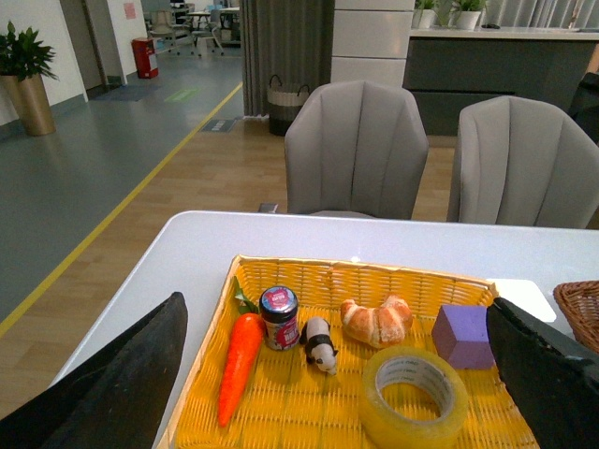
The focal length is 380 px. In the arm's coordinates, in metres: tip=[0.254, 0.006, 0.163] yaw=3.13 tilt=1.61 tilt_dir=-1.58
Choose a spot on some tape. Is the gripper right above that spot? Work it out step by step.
Tape: at (421, 369)
Spot straight below the gripper: below the picture
Error right in the picture ≈ 0.141 m
Error up in the picture ≈ 0.225 m
Picture right, in the arm's axes = (cos(yaw), sin(yaw)) = (cos(3.13), sin(3.13)) = (-1.000, 0.012)
Picture up, in the arm's axes = (-sin(yaw), cos(yaw)) = (-0.012, -1.000)
Move = error right × picture right + error up × picture up = 0.141 × (-1.000, 0.012) + 0.225 × (-0.012, -1.000) = (-0.144, -0.223) m
Goal = tip + move = (0.254, 0.006) + (-0.144, -0.223) = (0.110, -0.217) m
Distance to move = √((-0.144)² + (-0.223)²) = 0.265 m
Lined up (within 0.02 m)? 0.265 ≥ 0.02, so no
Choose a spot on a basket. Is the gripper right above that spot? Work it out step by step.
Basket: at (296, 406)
Spot straight below the gripper: below the picture
Error right in the picture ≈ -0.002 m
Error up in the picture ≈ 0.203 m
Picture right, in the arm's axes = (cos(yaw), sin(yaw)) = (cos(3.13), sin(3.13)) = (-1.000, 0.012)
Picture up, in the arm's axes = (-sin(yaw), cos(yaw)) = (-0.012, -1.000)
Move = error right × picture right + error up × picture up = -0.002 × (-1.000, 0.012) + 0.203 × (-0.012, -1.000) = (0.000, -0.203) m
Goal = tip + move = (0.254, 0.006) + (0.000, -0.203) = (0.254, -0.197) m
Distance to move = √(0.000² + (-0.203)²) = 0.203 m
Lined up (within 0.02 m)? 0.203 ≥ 0.02, so no
